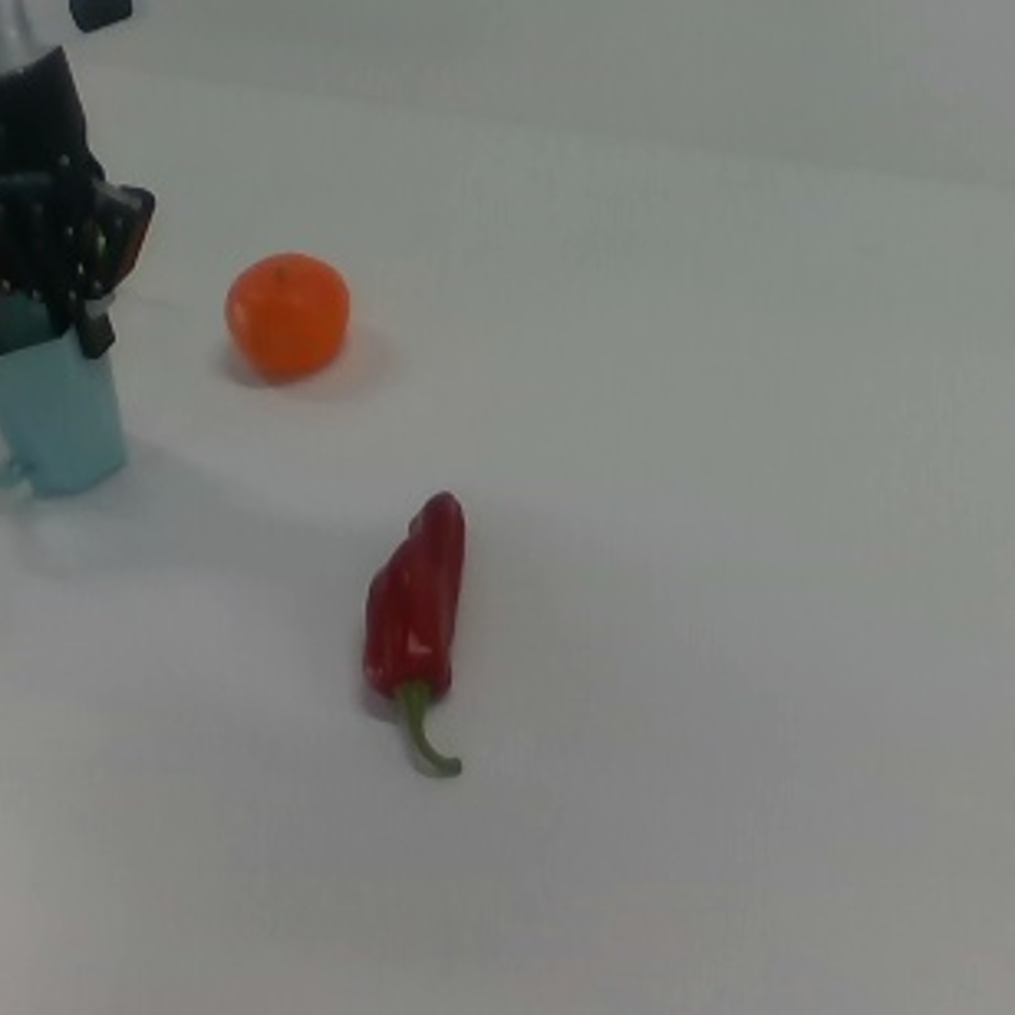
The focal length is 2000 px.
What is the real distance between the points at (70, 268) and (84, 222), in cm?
2.8
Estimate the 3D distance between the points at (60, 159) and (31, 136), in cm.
2.4
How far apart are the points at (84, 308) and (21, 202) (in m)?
0.070
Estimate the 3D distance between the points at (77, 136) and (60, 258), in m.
0.069
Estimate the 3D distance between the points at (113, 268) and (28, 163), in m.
0.076
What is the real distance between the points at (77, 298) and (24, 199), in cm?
6.2
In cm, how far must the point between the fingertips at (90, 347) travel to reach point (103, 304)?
3.2
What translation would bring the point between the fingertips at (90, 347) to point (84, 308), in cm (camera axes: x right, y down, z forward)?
0.2, -2.3, -2.5
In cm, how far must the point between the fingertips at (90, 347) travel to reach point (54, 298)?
3.8
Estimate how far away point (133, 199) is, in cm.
105.9
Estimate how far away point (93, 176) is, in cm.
106.3
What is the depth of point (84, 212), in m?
1.063
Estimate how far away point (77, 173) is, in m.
1.051
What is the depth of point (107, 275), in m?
1.074
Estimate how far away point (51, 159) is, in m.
1.048
